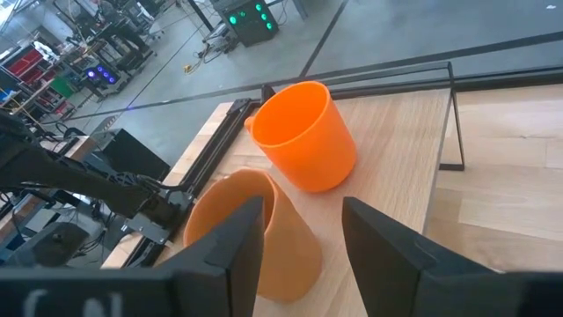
how far is the orange mug at pixel <303, 144> away from the gripper tips
(in centimeters)
=> 15.2
From the tips of the fingers, how far forward along the approach axis is the brown mug at pixel <292, 254> in centimeters?
=> 8.3
Which way, up or down in its own camera frame, should the end effector shift to point directly at the brown mug at pixel <292, 254>?
=> down
Tell me the sideways distance I'd have to cover to line up with the brown mug at pixel <292, 254>. (in centimeters)
=> 0.2 left
